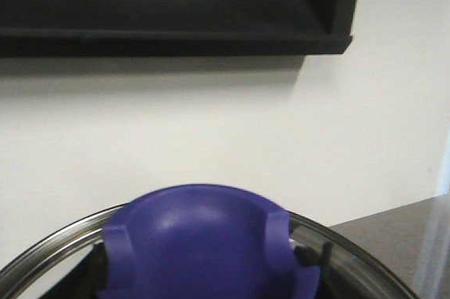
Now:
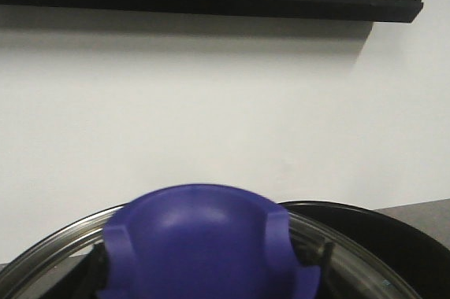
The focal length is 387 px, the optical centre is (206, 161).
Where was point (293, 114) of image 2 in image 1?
[237, 146]
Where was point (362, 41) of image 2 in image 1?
[297, 71]
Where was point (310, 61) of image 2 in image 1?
[249, 94]
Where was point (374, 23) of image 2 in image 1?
[306, 57]
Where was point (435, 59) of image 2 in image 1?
[364, 83]
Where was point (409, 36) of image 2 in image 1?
[340, 64]
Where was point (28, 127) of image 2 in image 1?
out of view
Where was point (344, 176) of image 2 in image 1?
[290, 201]
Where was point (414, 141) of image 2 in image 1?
[351, 161]
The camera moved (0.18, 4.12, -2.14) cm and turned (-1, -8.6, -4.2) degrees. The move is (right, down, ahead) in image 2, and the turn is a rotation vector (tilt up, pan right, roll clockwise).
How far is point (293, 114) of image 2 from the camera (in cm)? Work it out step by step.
Match in image 1: (237, 146)
Lens distortion: small
Corrected for the turn = (237, 146) rotated by (1, 8.6, 4.2) degrees = (298, 143)
Shift in y = 143 - 114 = 29 px
Pixels from centre = 143 - 161 = -18 px
Depth = (focal length * move down - pixels from centre * move ahead) / shift = (387 * 4.12 - (-18) * (-2.14)) / 29 = (1594.44 - 38.52) / 29 = 1555.92 / 29 = 53.7 cm
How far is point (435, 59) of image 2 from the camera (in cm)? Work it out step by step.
Match in image 1: (364, 83)
Lens distortion: small
Corrected for the turn = (364, 83) rotated by (1, 8.6, 4.2) degrees = (444, 84)
Shift in y = 84 - 59 = 25 px
Pixels from centre = 84 - 161 = -77 px
Depth = (focal length * move down - pixels from centre * move ahead) / shift = (387 * 4.12 - (-77) * (-2.14)) / 25 = (1594.44 - 164.78) / 25 = 1429.66 / 25 = 57.2 cm
